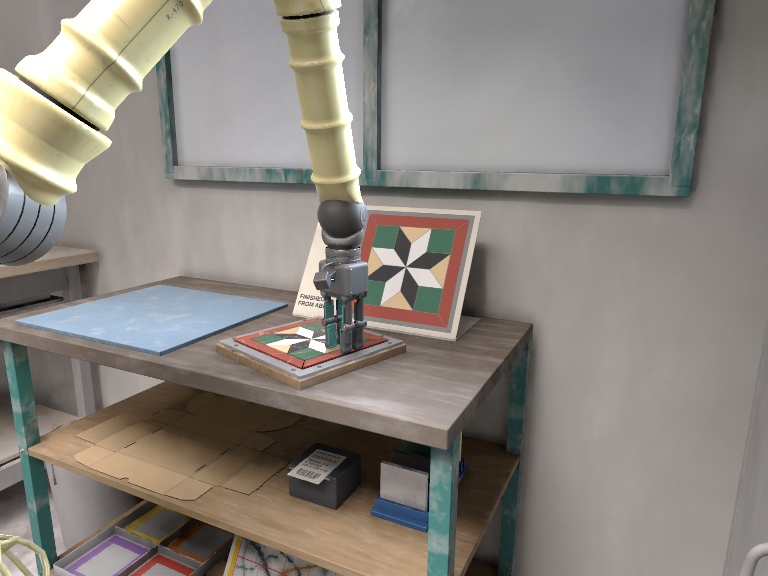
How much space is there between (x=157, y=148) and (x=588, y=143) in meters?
1.290

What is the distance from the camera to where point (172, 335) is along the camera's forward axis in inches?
46.25

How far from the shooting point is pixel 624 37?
3.676 feet

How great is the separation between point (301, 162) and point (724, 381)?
1.143 meters

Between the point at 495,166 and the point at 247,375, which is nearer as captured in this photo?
the point at 247,375

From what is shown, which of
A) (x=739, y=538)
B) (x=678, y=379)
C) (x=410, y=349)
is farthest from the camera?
(x=678, y=379)

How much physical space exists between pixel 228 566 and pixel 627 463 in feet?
3.161

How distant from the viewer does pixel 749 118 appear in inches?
41.85

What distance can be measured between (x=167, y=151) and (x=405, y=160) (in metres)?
0.787

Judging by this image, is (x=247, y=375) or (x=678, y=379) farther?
(x=678, y=379)

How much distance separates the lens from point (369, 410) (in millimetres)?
858

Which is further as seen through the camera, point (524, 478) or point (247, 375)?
point (524, 478)

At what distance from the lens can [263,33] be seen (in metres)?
1.489

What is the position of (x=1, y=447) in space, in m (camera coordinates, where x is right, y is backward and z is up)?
(-1.319, -1.912, -0.550)

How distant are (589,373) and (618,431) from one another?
15.0 cm

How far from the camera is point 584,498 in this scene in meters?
1.361

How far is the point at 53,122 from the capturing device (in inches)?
24.09

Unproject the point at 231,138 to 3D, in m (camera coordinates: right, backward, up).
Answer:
(-0.441, -1.606, 0.433)

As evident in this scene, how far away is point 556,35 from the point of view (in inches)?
46.25

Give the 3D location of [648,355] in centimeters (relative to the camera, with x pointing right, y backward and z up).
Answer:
(58.6, -122.9, -15.0)

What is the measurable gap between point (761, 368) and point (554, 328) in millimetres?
520

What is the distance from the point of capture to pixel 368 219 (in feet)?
4.471

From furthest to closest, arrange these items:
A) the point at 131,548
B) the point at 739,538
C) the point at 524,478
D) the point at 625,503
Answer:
the point at 131,548, the point at 524,478, the point at 625,503, the point at 739,538
